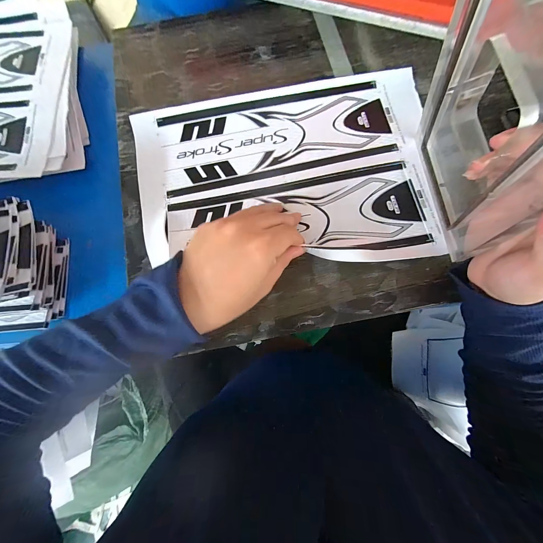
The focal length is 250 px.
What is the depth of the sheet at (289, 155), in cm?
28.4
